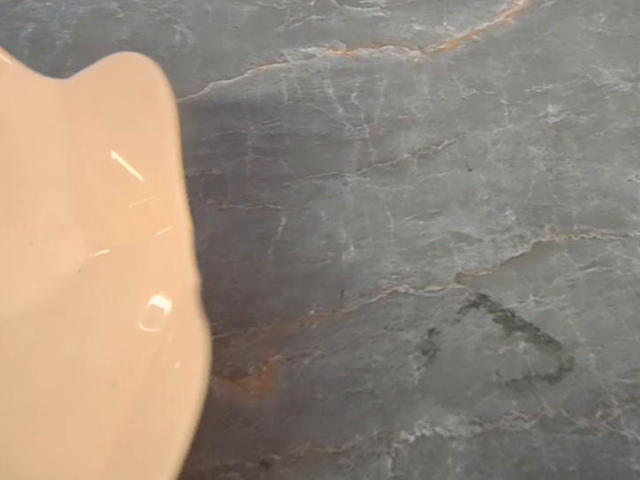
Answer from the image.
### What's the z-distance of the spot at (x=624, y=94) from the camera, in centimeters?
Maybe 23.7 cm.

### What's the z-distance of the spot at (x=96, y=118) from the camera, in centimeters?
Maybe 20.3 cm.

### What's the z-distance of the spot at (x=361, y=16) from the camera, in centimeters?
Maybe 30.1 cm.

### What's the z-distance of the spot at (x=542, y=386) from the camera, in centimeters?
Maybe 17.8 cm.

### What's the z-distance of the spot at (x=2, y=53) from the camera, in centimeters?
Maybe 22.5 cm.

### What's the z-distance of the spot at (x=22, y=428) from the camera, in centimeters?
Maybe 20.4 cm.

